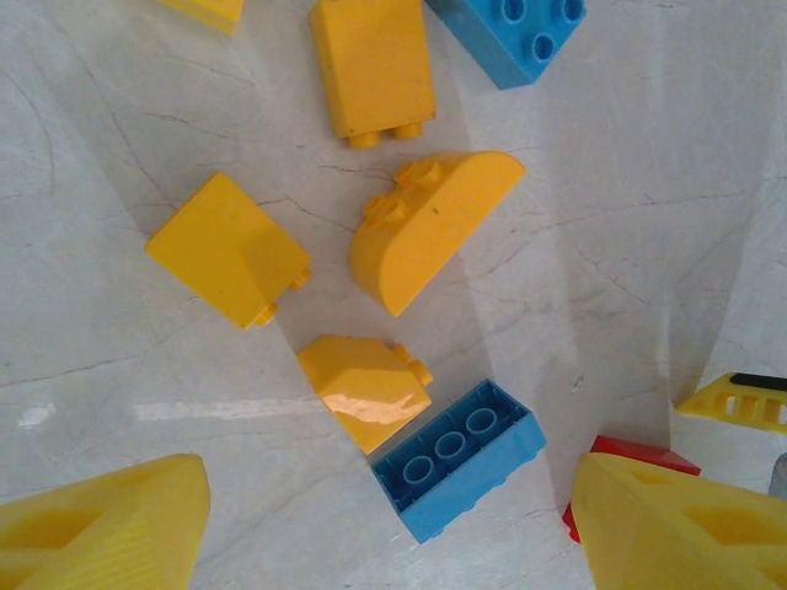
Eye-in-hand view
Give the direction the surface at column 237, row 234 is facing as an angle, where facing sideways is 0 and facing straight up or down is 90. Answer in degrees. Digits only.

89

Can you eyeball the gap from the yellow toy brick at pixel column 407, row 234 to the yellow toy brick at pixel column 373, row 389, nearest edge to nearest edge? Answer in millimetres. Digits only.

17

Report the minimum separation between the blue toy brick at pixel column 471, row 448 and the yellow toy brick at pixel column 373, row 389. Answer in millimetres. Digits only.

31

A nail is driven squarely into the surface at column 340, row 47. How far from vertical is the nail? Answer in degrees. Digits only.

3

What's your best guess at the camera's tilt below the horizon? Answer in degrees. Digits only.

63

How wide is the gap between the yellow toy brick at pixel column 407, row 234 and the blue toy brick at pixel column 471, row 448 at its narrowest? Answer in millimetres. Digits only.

68

